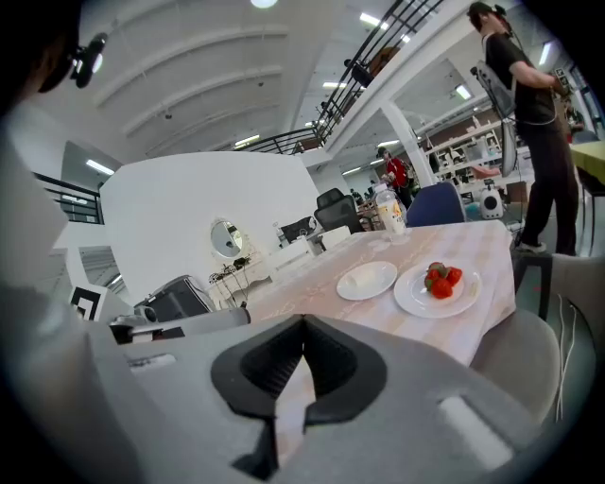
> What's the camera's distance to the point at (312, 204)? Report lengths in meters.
about 2.360m
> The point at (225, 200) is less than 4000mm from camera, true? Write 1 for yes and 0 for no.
1
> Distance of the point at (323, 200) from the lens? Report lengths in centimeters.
about 167.9cm
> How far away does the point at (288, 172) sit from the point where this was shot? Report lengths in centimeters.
about 226.2cm
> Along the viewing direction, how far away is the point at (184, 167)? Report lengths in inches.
about 69.6in
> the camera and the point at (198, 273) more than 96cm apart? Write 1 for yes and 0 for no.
1
